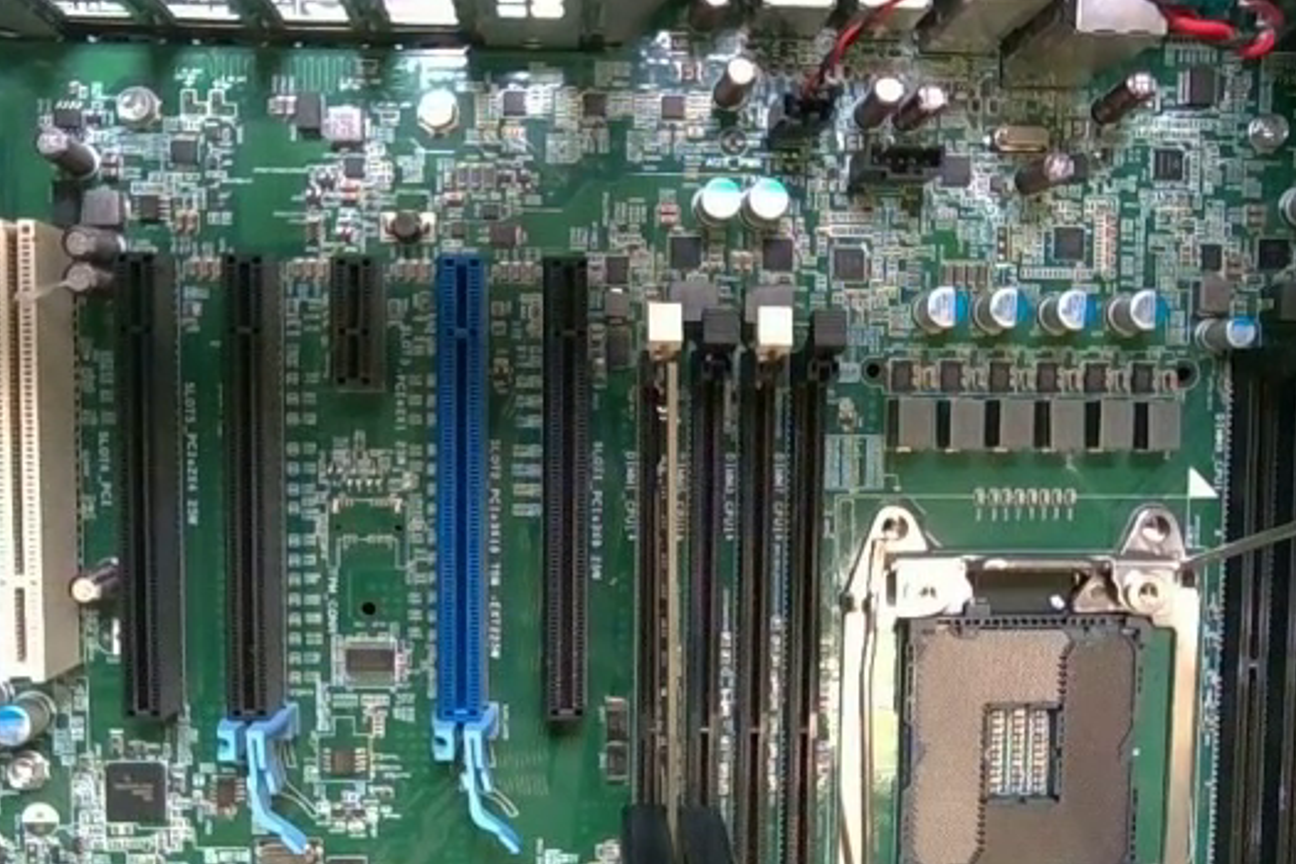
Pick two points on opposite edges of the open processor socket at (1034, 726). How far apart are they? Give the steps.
True span ≈ 7.8 cm
Endpoints: (840, 726), (1196, 726)
Span in the image = 1196 - 840 = 356 px
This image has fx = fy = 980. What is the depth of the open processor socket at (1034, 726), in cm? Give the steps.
Depth = focal length × true span / span in the image = 980 × 7.8 / 356 = 21.5 cm
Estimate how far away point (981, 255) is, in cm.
20.2
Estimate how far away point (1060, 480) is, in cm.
20.4
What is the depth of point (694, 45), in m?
0.197
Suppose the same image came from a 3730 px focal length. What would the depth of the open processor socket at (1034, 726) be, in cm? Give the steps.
Depth = focal length × true span / span in the image = 3730 × 7.8 / 356 = 81.7 cm
